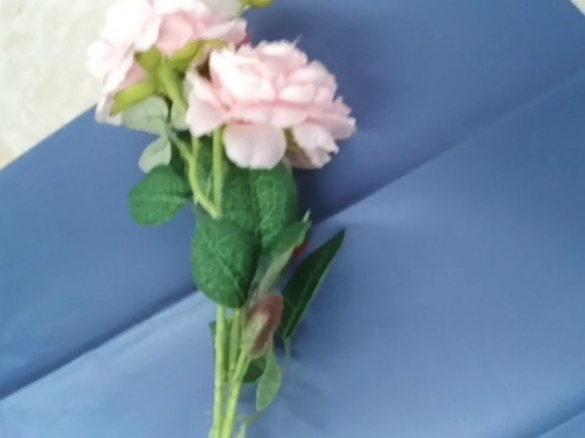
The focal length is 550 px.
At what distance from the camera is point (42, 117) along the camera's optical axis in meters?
0.33

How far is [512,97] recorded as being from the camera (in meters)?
0.24

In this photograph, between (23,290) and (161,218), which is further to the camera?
(23,290)

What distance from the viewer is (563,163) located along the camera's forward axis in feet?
0.75

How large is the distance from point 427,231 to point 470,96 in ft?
0.23

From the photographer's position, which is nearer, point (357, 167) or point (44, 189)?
point (357, 167)

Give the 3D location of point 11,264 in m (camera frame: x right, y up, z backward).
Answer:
(-0.165, -0.027, -0.302)

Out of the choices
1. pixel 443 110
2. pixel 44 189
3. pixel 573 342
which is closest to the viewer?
pixel 573 342

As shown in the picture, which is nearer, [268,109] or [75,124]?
[268,109]

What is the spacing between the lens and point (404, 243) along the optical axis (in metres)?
0.24

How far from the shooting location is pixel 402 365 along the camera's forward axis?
22.5cm

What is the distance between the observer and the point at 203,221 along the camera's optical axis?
0.753 ft

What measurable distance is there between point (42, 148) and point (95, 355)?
133mm

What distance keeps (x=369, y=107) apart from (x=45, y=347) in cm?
21.2

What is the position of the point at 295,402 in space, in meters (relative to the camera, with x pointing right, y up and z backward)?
(0.001, -0.080, -0.234)

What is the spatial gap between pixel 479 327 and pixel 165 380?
146mm

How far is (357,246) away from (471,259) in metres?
0.05

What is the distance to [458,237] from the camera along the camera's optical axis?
233 millimetres

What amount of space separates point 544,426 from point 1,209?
0.32m

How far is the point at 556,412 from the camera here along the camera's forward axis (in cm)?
20.2

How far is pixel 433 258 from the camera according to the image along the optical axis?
234mm

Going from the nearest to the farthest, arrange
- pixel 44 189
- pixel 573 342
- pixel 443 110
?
pixel 573 342 < pixel 443 110 < pixel 44 189

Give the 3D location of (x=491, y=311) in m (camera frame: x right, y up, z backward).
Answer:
(0.083, -0.039, -0.221)
